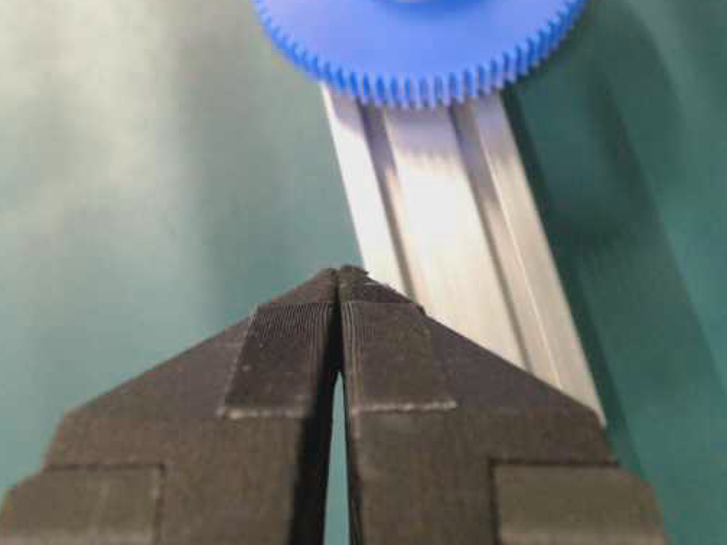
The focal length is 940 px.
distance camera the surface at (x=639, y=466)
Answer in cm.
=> The z-distance from the camera to the surface at (x=639, y=466) is 28.6 cm.
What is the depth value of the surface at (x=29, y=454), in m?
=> The distance from the camera to the surface at (x=29, y=454) is 0.313 m.
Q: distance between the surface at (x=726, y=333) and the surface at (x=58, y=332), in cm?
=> Between the surface at (x=726, y=333) and the surface at (x=58, y=332), the distance is 22.4 cm.
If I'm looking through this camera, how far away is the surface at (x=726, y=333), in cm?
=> The surface at (x=726, y=333) sits 29.7 cm from the camera.
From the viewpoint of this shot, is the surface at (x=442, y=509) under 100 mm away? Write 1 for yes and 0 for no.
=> 1
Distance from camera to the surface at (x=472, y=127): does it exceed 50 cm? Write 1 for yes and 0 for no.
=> 0
